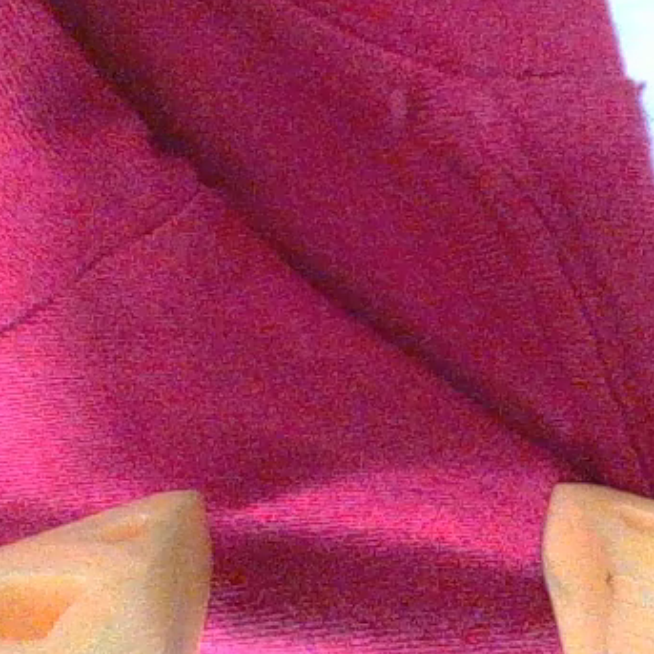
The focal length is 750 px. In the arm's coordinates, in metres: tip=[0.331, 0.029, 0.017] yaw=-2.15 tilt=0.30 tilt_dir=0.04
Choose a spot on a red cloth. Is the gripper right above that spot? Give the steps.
Red cloth: at (204, 153)
Spot straight below the gripper: (387, 507)
Gap right in the image ≈ -0.023 m
Gap up in the image ≈ 0.046 m
Image right, in the arm's axes = (cos(yaw), sin(yaw)) = (cos(-2.15), sin(-2.15)) = (-0.547, -0.837)
Image up, in the arm's axes = (-sin(yaw), cos(yaw)) = (0.837, -0.547)
Move = gap right * image right + gap up * image up = -0.023 * (-0.547, -0.837) + 0.046 * (0.837, -0.547) = (0.051, -0.006) m
Goal = tip + move = (0.331, 0.029) + (0.051, -0.006) = (0.382, 0.023) m
Distance to move = sqrt(0.051^2 + (-0.006)^2) = 0.051 m
Lined up (within 0.02 m)? 0.051 >= 0.02, so no
